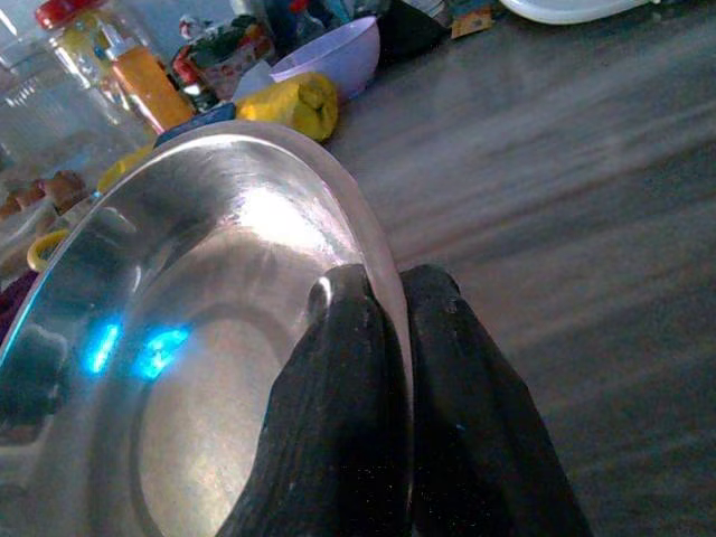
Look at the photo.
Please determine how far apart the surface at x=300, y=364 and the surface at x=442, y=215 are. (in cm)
18.4 cm
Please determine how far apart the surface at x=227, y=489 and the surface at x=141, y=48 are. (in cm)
54.4 cm
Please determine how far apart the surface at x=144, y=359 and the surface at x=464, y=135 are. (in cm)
23.5 cm
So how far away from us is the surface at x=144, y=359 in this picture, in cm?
16.4 cm
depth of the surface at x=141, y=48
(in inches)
20.3 in
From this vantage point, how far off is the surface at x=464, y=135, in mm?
300 mm
